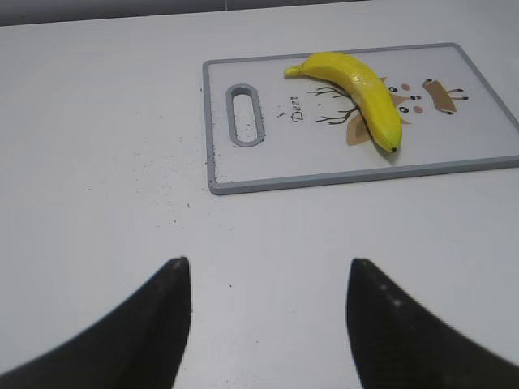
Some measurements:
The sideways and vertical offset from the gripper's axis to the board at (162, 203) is 10.4 cm left and 8.8 cm down.
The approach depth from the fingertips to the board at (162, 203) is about 27.1 cm.
